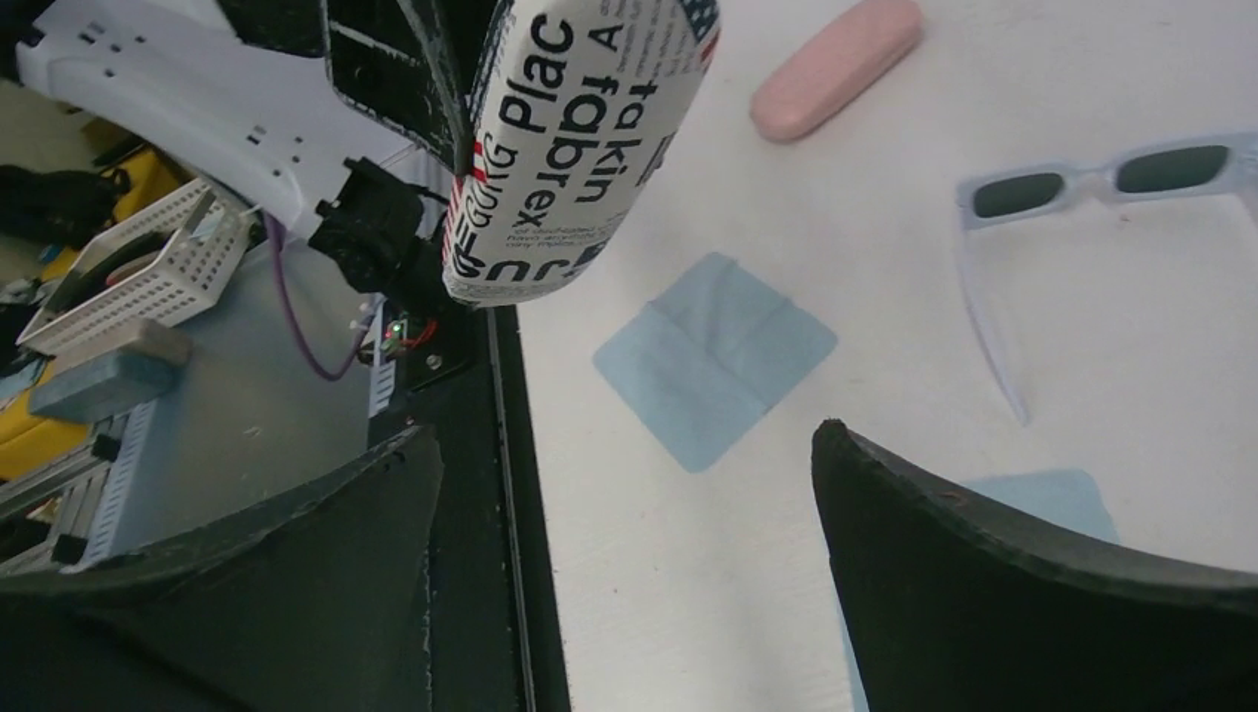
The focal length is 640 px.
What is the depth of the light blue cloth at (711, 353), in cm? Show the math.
True span ~ 13.5 cm
Endpoints: (641, 421), (776, 292)
Span in the image = sqrt((776 - 641)**2 + (421 - 292)**2) = 187 px
Depth = focal length * true span / span in the image = 640 * 13.5 / 187 = 46.2 cm
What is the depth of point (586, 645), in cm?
38.7
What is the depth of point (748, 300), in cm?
47.0
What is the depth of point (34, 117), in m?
2.59
